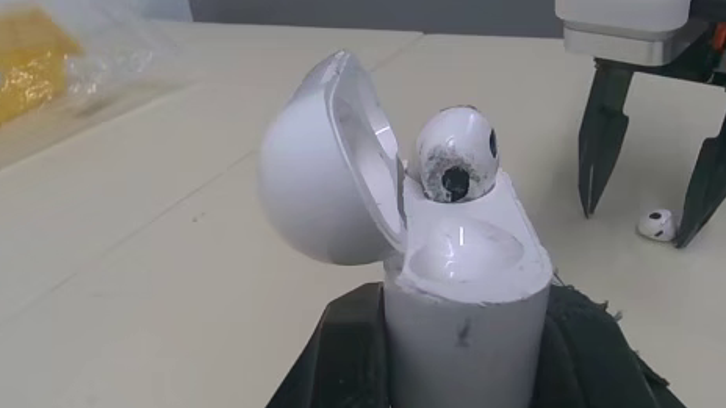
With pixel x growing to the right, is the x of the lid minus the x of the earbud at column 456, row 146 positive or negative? Negative.
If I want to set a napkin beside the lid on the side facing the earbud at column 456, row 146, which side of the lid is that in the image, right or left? Right.
